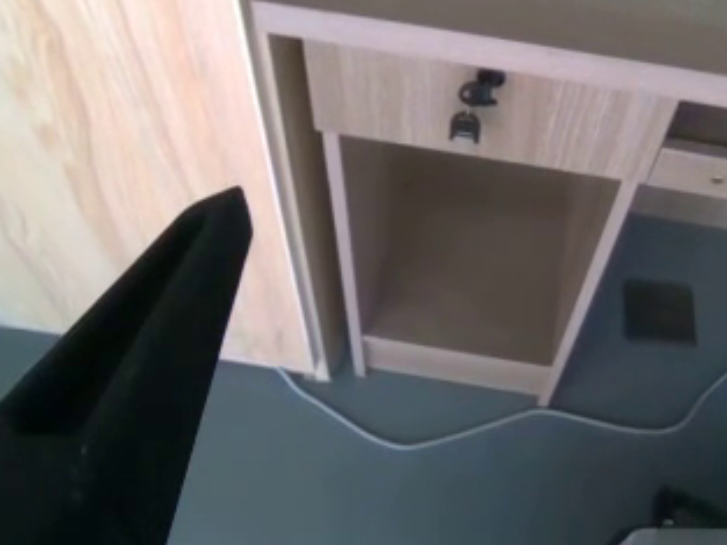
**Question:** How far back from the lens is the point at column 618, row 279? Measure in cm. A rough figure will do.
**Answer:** ~123 centimetres

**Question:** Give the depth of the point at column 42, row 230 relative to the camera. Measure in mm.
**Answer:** ~903 millimetres

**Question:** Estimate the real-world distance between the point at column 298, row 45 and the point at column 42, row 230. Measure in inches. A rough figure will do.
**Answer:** ~16 inches

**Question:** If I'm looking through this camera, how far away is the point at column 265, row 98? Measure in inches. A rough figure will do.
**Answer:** ~26 inches

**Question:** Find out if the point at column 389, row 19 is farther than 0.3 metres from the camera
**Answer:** yes

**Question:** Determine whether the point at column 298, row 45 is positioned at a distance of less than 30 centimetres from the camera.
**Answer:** no

